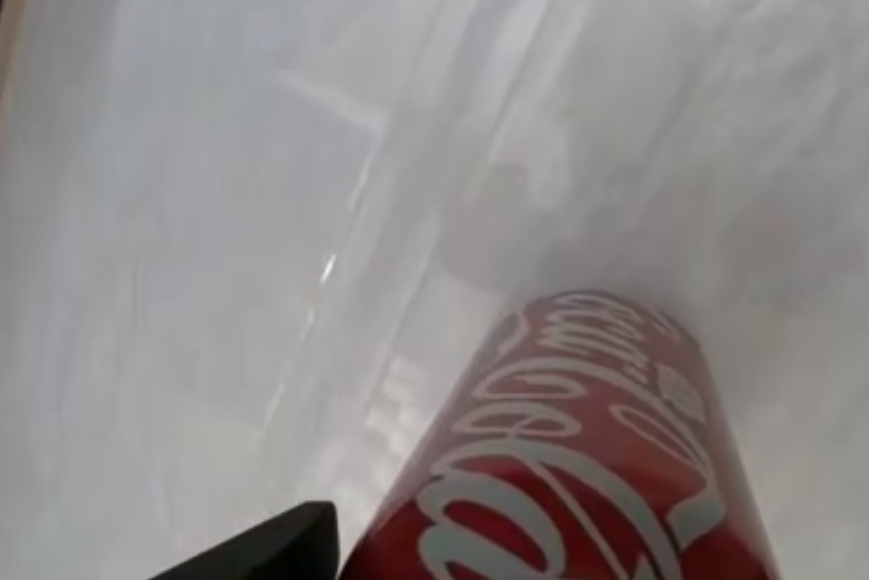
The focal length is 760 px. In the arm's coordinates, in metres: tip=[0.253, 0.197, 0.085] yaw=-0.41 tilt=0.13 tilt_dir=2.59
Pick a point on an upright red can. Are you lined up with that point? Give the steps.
Upright red can: pixel (583, 567)
Going straight down, the gripper lands at: (600, 532)
Offset right in the picture ≈ -0.001 m
Offset up in the picture ≈ 0.008 m (as if seen from straight overhead; perspective puts the point's pixel below the landing spot)
Picture right, in the arm's axes = (cos(yaw), sin(yaw)) = (cos(-0.41), sin(-0.41)) = (0.917, -0.399)
Picture up, in the arm's axes = (-sin(yaw), cos(yaw)) = (0.399, 0.917)
Move = offset right × picture right + offset up × picture up = -0.001 × (0.917, -0.399) + 0.008 × (0.399, 0.917) = (0.002, 0.008) m
Target = tip + move = (0.253, 0.197) + (0.002, 0.008) = (0.255, 0.205) m
Length of the move = √(0.002² + 0.008²) = 0.008 m
Lined up (within 0.02 m)? 0.008 < 0.02, so yes
